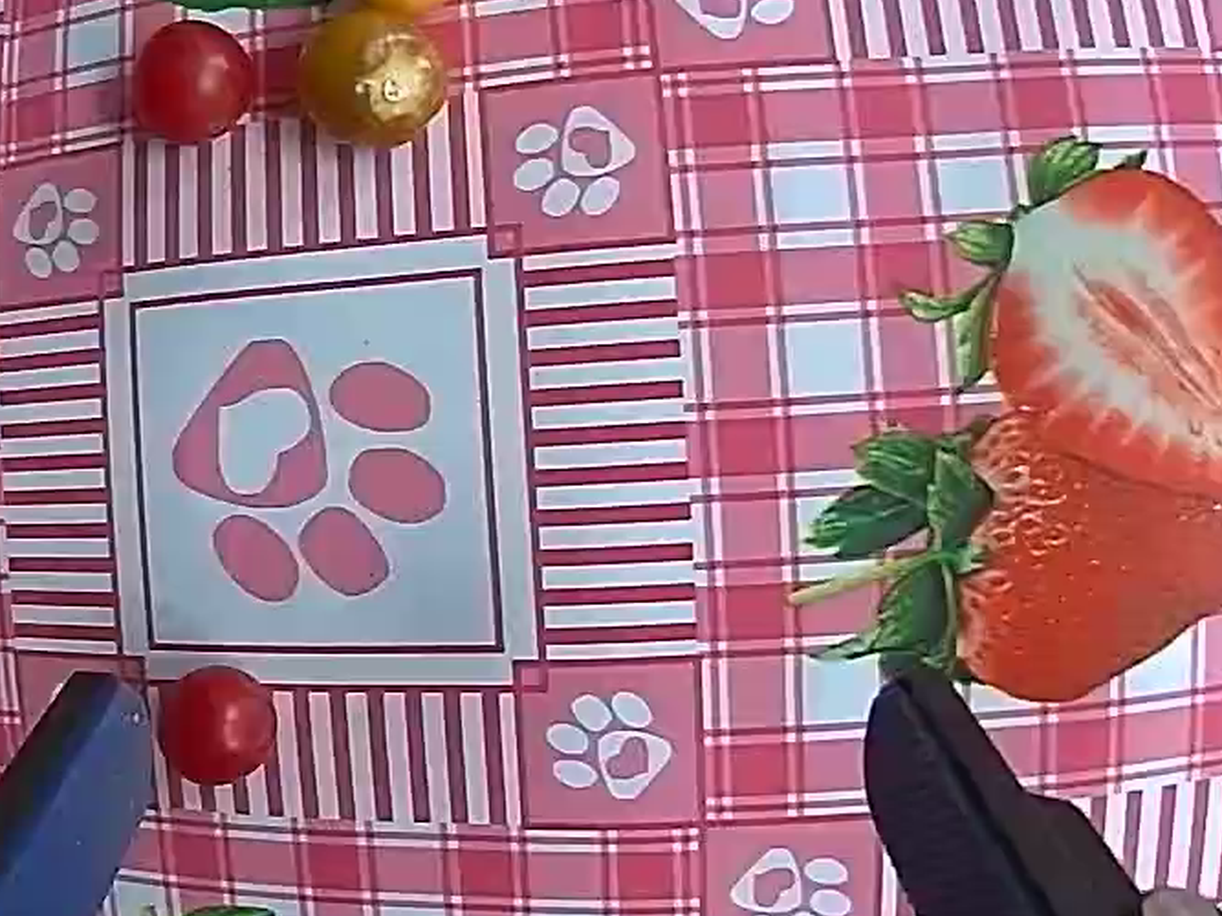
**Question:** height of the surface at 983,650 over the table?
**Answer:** ~0 cm

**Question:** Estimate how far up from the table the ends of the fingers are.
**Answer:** ~5 cm

